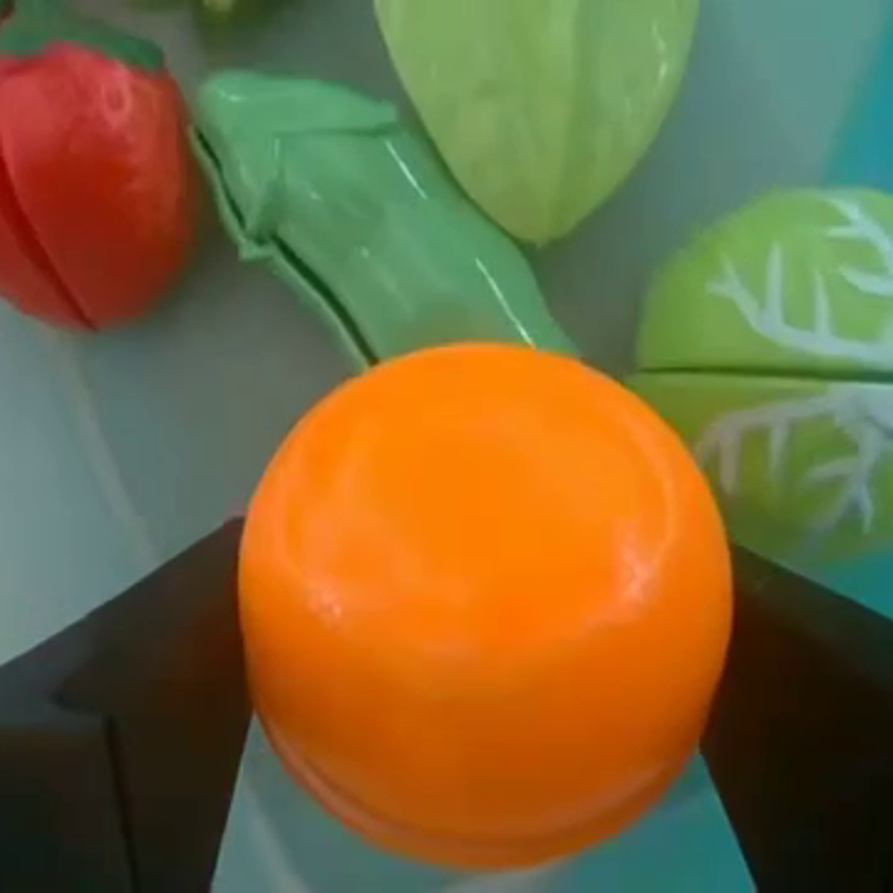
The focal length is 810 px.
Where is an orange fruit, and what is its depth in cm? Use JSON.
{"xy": [484, 596], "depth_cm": 7.7}
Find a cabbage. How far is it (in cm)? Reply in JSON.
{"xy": [822, 360], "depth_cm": 10.5}
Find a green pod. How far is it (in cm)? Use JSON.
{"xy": [360, 224], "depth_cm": 12.1}
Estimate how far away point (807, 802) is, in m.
0.074
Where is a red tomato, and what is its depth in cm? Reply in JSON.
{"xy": [48, 162], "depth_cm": 11.4}
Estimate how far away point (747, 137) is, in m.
0.147
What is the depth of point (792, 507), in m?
0.113
